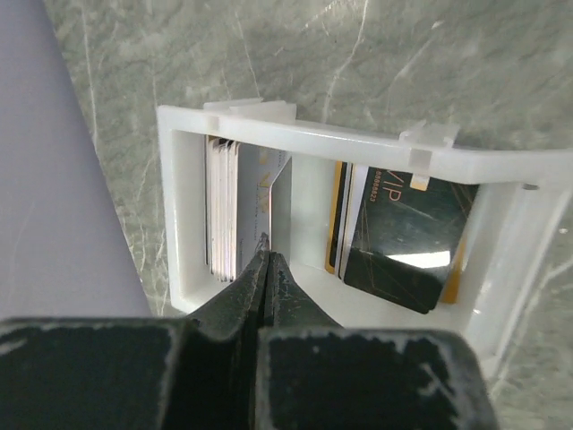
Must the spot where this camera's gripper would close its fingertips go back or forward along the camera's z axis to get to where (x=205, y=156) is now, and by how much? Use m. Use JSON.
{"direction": "forward", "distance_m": 0.038}

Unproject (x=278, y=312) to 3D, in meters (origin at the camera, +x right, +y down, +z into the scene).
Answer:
(-0.002, 0.022, 0.083)

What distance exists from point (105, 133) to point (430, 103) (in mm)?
272

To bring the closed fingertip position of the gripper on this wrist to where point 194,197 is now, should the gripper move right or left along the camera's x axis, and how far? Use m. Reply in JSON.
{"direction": "left", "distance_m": 0.051}

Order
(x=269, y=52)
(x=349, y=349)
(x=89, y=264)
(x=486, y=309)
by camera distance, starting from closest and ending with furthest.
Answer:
1. (x=349, y=349)
2. (x=486, y=309)
3. (x=269, y=52)
4. (x=89, y=264)

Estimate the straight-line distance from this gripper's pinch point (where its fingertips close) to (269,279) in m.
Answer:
0.041

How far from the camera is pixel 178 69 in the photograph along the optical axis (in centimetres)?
25.2

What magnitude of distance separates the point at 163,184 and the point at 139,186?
145mm

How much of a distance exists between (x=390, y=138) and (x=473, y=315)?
10.2 centimetres

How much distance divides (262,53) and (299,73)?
0.029 metres

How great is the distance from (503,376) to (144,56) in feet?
1.083

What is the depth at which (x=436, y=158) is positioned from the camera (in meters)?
0.119

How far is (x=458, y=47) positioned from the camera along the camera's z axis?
0.557 feet

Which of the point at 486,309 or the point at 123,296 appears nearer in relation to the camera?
the point at 486,309

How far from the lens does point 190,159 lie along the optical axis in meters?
0.183

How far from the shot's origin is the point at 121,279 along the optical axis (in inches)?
14.42

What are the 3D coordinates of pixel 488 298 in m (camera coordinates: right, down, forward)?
(0.092, 0.037, 0.157)

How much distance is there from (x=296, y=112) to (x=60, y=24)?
23.4 cm

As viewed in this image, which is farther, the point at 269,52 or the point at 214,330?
the point at 269,52

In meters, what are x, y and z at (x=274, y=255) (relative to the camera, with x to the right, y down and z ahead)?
(-0.004, 0.015, 0.137)

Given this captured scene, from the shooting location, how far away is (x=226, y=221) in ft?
0.661

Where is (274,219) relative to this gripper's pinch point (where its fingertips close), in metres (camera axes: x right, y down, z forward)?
(-0.008, -0.018, 0.065)

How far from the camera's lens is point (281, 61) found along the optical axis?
214mm

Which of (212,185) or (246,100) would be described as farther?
(246,100)

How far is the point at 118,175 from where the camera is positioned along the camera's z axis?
1.062 feet

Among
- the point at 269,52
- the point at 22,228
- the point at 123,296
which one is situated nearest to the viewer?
the point at 269,52

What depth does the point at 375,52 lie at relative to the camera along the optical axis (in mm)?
188
